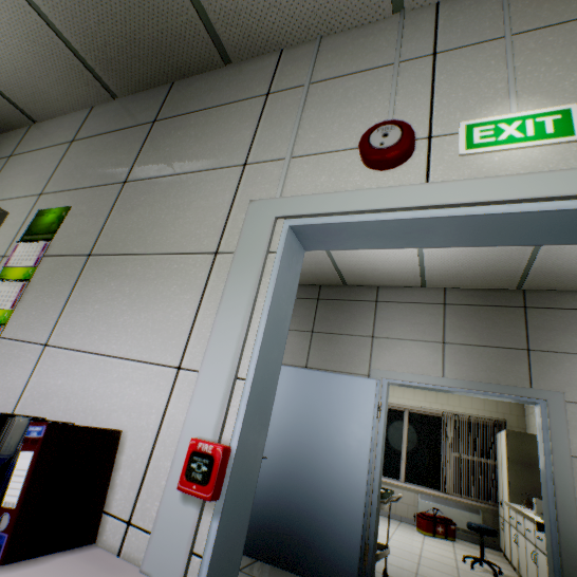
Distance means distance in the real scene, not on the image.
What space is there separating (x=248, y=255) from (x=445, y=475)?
847 centimetres

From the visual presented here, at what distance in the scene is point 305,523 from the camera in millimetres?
3558

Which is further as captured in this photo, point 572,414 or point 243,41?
point 572,414

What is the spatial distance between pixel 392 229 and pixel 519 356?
3.29 metres

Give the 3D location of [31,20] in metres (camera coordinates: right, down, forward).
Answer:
(-1.59, -1.66, 2.07)

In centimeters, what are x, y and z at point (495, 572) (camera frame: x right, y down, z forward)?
(296, 407, 490)

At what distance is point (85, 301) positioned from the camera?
1.62 meters

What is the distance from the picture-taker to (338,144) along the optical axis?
1437 mm

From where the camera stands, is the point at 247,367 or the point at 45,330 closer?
the point at 247,367

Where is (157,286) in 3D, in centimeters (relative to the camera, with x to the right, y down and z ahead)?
(-57, -1, 147)

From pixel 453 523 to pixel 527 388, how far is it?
16.1 ft

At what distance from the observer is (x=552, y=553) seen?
2.92 meters

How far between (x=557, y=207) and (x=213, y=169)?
1.40 metres

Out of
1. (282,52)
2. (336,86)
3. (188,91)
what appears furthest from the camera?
(188,91)

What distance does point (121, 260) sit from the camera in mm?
1651

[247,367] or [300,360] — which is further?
[300,360]

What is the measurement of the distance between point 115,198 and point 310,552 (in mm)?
3732

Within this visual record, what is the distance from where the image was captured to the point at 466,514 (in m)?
6.97

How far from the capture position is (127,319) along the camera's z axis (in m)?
1.46

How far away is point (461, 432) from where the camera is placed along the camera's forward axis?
7.86 m

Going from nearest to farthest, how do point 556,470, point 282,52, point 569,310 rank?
point 282,52
point 556,470
point 569,310

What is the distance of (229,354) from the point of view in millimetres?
1169

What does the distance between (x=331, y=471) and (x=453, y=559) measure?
3.50 meters
